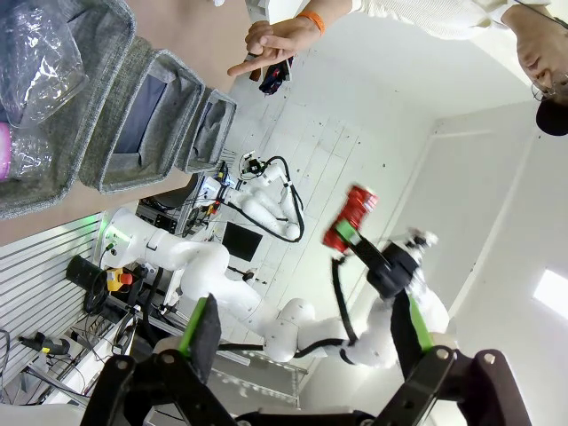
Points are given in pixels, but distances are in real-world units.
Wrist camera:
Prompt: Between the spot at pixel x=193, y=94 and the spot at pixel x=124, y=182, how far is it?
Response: About 24.3 centimeters

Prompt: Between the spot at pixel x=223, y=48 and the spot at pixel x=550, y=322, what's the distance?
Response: About 196.8 centimeters

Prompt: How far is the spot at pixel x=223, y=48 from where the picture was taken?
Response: About 79.5 centimeters

